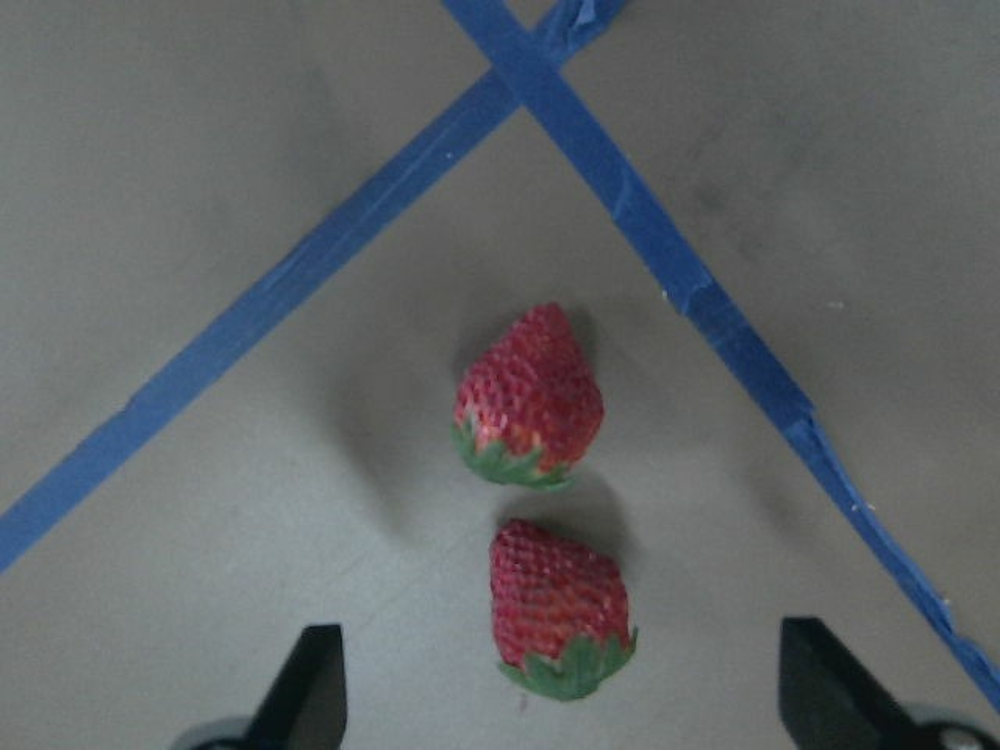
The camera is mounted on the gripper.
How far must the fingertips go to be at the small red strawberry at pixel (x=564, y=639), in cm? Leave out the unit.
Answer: 1.1
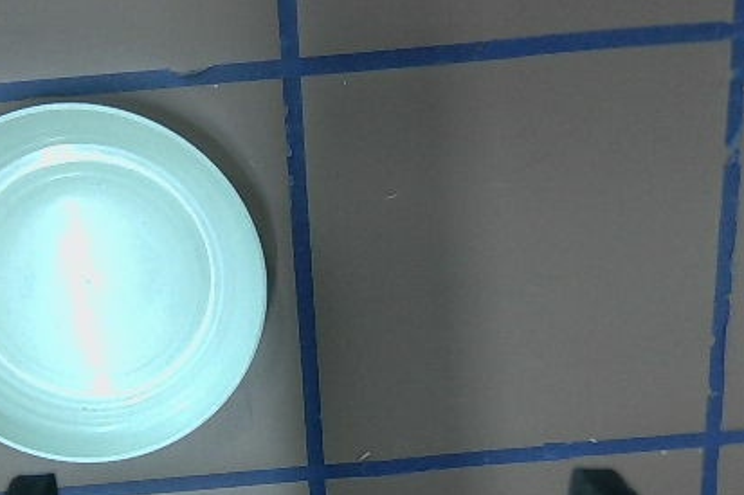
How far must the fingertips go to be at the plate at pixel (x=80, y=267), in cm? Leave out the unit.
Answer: 32.6
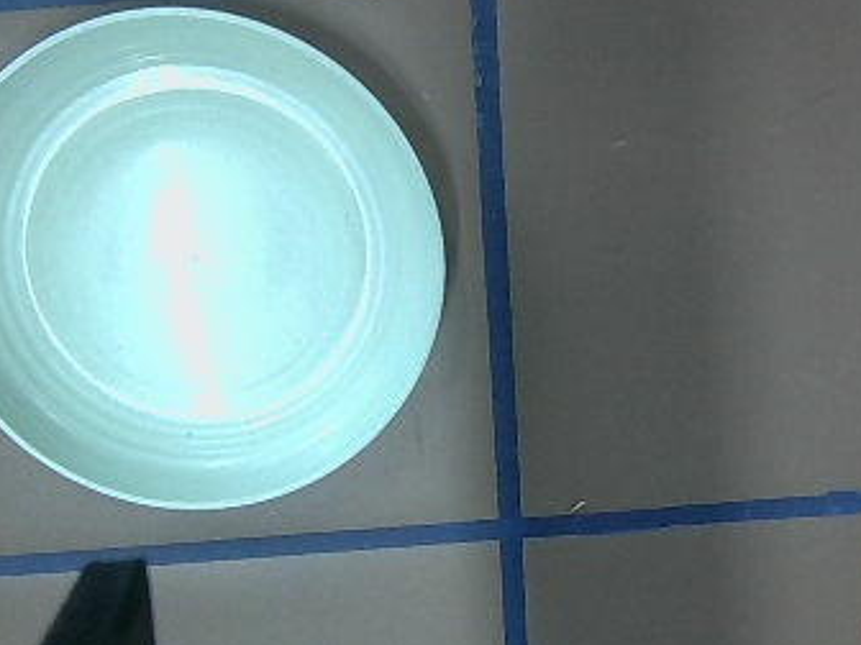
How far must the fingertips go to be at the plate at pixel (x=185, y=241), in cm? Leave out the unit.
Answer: 33.7
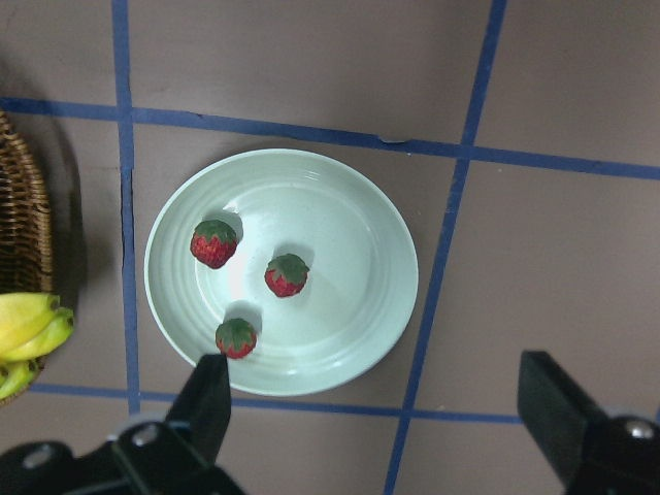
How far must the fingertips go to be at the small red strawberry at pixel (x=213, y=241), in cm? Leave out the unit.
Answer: 19.9
